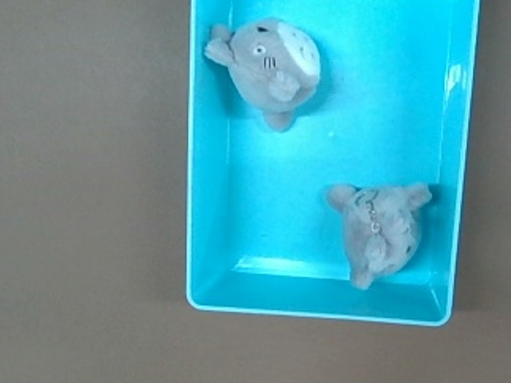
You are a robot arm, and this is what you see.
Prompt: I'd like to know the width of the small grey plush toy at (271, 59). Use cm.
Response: ~8.5 centimeters

